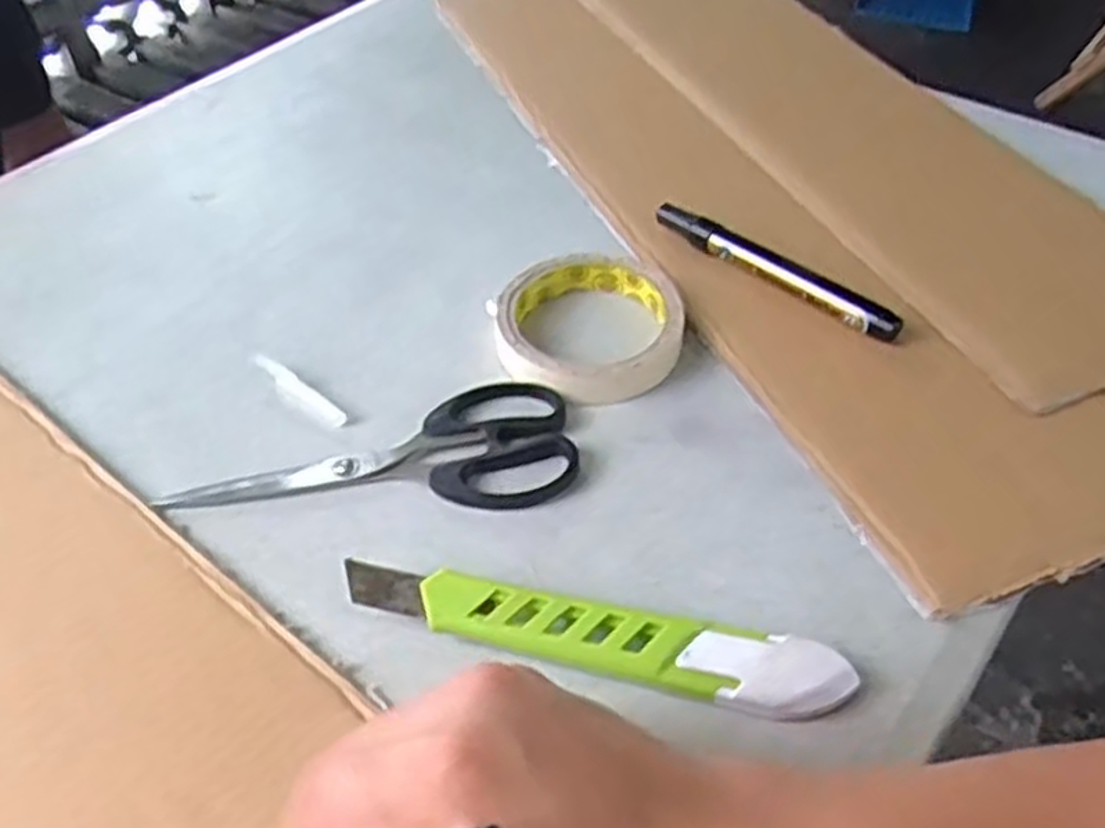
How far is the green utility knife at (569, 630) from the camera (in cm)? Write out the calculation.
Edge pixels: (350, 594), (857, 692)
Physical size parallel to the image plane ≈ 19.1 cm
Apparent size = √((857 - 350)² + (692 - 594)²) = 516 px
Focal length ≈ 970 px
Distance = focal length × physical size / apparent size = 970 × 19.1 / 516 = 35.9 cm
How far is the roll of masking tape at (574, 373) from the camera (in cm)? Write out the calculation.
Edge pixels: (493, 329), (684, 329)
Physical size parallel to the image plane ≈ 9.4 cm
Apparent size = 684 - 493 = 191 px
Distance = focal length × physical size / apparent size = 970 × 9.4 / 191 = 47.7 cm
